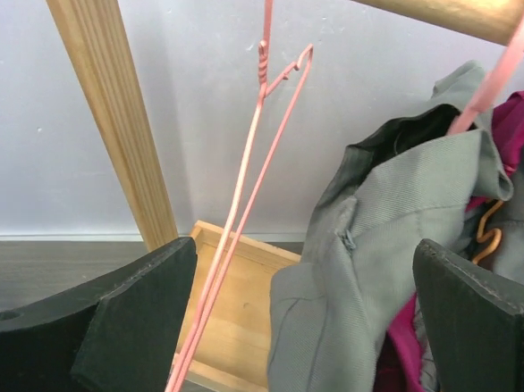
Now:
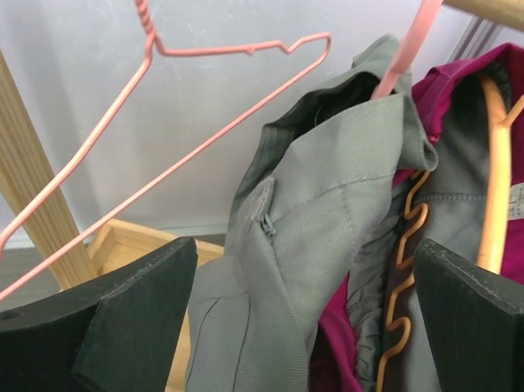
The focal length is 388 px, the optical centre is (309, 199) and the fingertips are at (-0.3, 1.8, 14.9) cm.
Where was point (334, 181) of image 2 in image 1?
[411, 207]
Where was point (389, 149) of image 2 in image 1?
[464, 180]
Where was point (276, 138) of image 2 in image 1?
[357, 158]
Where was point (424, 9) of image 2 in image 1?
[507, 55]
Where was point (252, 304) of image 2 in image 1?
[329, 307]
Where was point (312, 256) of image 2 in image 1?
[386, 271]
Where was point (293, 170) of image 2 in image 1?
[374, 194]
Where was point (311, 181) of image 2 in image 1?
[390, 205]
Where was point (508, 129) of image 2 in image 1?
out of view
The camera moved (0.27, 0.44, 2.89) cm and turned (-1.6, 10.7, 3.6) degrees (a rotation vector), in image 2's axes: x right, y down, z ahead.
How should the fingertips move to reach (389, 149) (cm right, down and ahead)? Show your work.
Match in image 1: (464, 180)
Lens distortion: small
Without the rotation = (464, 180) rotated by (1.6, -10.7, -3.6) degrees = (383, 163)
Shift in y = 163 - 149 = 14 px
Pixels from centre = 163 - 199 = -36 px
Depth = (focal length · move down - pixels from centre · move ahead) / shift = (388 · 0.44 - (-36) · 2.89) / 14 = (170.72 - (-104.04)) / 14 = 274.76 / 14 = 19.6 cm
Right of the camera = (x - centre x) · depth / focal length = (389 - 309) · 19.6 / 388 = 4.0 cm
Down from the camera = (y - centre y) · depth / focal length = (149 - 199) · 19.6 / 388 = -2.5 cm
From the fingertips = (right, down, depth) - fingertips = (4.0, -2.5, 19.6) - (-0.3, 1.8, 14.9) = (4.3, -4.3, 4.7) cm
Is that point where the fingertips would close? no
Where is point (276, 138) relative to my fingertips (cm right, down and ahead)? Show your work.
Match in image 1: (357, 158)
Lens distortion: small
Without the rotation = (357, 158) rotated by (1.6, -10.7, -3.6) degrees = (281, 147)
Shift in y = 147 - 138 = 9 px, too small to triangulate
Depth ≈ 32.2 cm
Right of the camera = (x - centre x) · depth / focal length = (276 - 309) · 32.2 / 388 = -2.7 cm
Down from the camera = (y - centre y) · depth / focal length = (138 - 199) · 32.2 / 388 = -5.1 cm
From the fingertips = (right, down, depth) - fingertips = (-2.7, -5.1, 32.2) - (-0.3, 1.8, 14.9) = (-2.4, -6.9, 17.3) cm
Is that point where the fingertips would close? no
